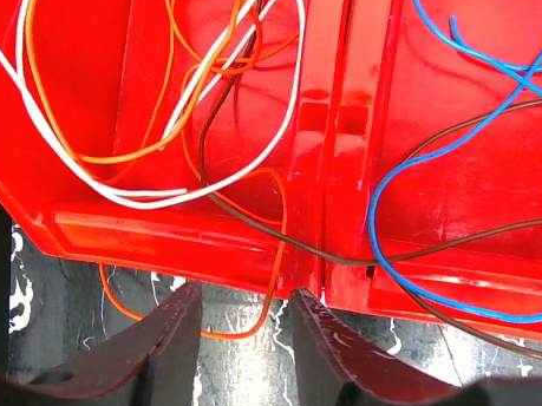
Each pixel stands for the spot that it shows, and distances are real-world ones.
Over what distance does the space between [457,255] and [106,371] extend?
12.8cm

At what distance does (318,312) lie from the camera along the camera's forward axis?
0.117 m

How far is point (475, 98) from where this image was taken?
18.2 cm

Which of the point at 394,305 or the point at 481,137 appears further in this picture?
the point at 481,137

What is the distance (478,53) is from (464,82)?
11mm

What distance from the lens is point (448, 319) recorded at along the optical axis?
0.469 ft

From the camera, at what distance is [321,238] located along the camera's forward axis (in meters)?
0.135

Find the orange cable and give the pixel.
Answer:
(232, 335)

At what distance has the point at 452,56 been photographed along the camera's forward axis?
0.185 m

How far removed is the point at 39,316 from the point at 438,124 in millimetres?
207

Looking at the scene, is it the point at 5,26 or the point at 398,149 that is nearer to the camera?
the point at 5,26

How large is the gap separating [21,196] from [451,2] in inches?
7.04

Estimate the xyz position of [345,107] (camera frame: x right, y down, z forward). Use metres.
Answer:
(0.018, -0.024, 0.118)

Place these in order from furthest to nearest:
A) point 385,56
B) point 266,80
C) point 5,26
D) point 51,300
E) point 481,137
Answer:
point 51,300 → point 266,80 → point 481,137 → point 5,26 → point 385,56

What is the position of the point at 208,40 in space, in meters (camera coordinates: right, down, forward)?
(-0.028, -0.072, 0.209)

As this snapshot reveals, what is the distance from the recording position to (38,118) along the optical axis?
0.144 m

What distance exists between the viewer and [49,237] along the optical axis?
176 millimetres

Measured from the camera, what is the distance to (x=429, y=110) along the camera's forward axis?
186 mm
